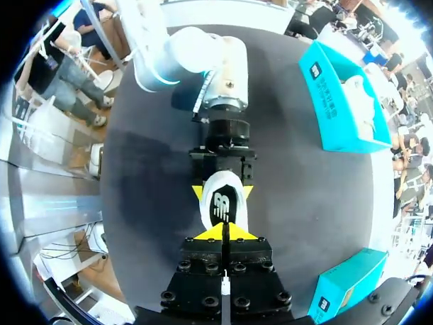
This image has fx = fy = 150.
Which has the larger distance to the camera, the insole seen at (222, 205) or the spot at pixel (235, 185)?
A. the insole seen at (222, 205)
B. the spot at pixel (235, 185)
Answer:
A.
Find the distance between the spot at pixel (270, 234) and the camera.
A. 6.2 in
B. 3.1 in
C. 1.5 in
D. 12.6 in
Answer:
D.
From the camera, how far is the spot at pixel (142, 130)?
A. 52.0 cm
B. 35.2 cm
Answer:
B.
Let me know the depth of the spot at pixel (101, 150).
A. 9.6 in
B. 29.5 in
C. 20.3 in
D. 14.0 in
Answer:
B.
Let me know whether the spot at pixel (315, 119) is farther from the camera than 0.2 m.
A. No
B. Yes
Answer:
B.
